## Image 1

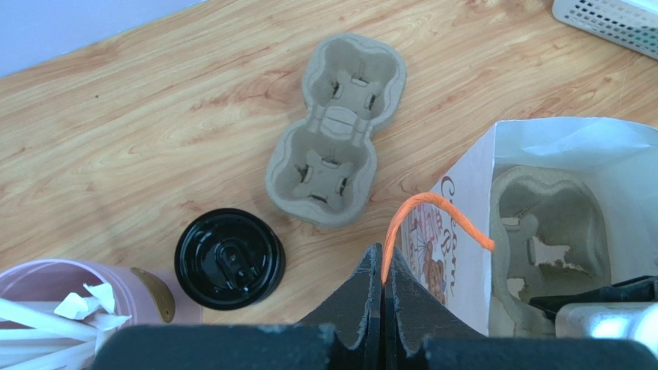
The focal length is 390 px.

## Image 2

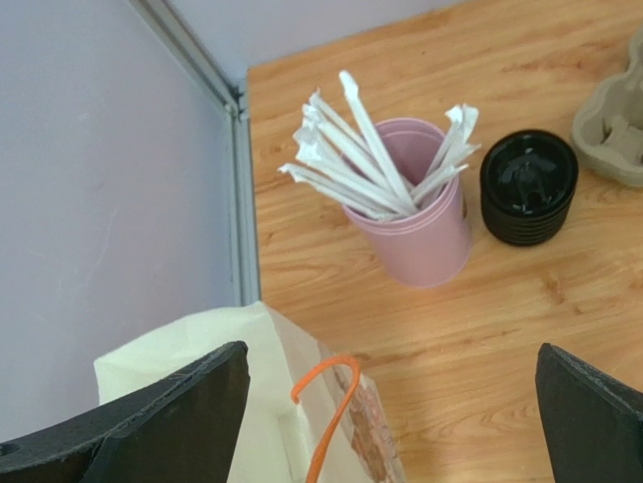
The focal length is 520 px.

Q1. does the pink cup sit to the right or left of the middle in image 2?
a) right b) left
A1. a

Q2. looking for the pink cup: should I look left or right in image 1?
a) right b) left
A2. b

